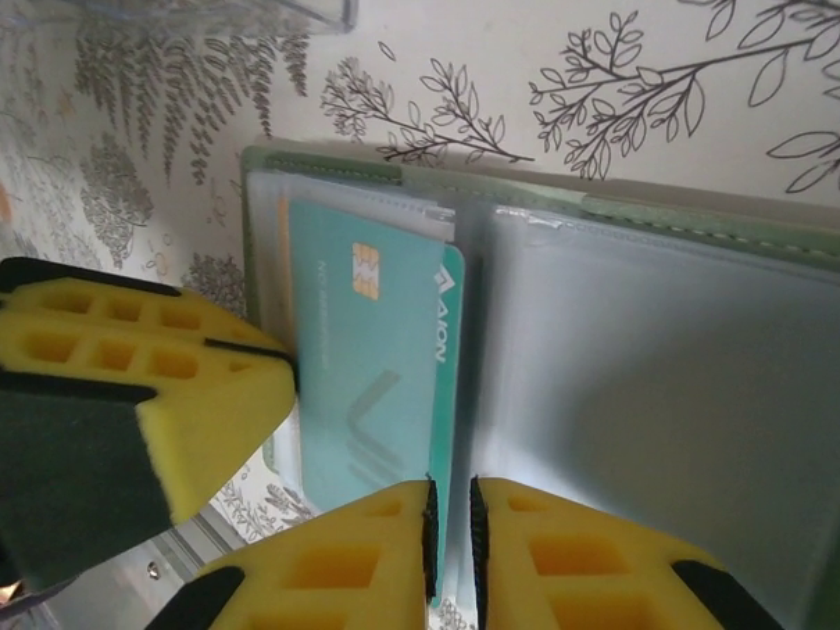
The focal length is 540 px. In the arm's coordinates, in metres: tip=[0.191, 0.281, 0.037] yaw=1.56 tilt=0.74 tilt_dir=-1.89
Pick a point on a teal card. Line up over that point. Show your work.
Teal card: pixel (368, 367)
Going straight down, the gripper lands at: (521, 455)
Offset right in the picture ~ -0.034 m
Offset up in the picture ~ 0.014 m
Picture right, in the arm's axes = (cos(yaw), sin(yaw)) = (cos(1.56), sin(1.56)) = (0.011, 1.000)
Picture up, in the arm's axes = (-sin(yaw), cos(yaw)) = (-1.000, 0.011)
Move = offset right * picture right + offset up * picture up = -0.034 * (0.011, 1.000) + 0.014 * (-1.000, 0.011) = (-0.014, -0.034) m
New position = tip + move = (0.191, 0.281) + (-0.014, -0.034) = (0.177, 0.247) m
Distance to move = sqrt((-0.014)**2 + (-0.034)**2) = 0.037 m
Lined up before moving (within 0.02 m)? 0.037 >= 0.02, so no
